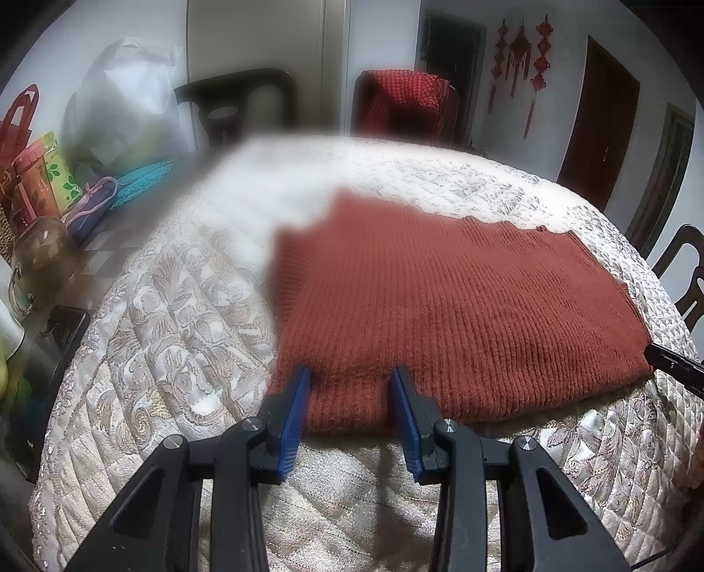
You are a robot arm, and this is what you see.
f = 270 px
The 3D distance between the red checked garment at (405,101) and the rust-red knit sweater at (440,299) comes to 90.5 cm.
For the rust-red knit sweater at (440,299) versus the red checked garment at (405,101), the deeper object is the red checked garment.
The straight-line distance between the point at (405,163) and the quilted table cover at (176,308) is 37.3 cm.
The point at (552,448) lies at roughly 10.5 cm from the camera.
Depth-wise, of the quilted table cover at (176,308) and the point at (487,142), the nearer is the quilted table cover at (176,308).
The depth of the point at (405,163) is 37.9 cm.
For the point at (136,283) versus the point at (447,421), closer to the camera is the point at (447,421).
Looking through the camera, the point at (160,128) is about 40.0 cm away.
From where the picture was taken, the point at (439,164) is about 39.8 cm away.
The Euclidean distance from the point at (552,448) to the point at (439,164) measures 43.3 cm.
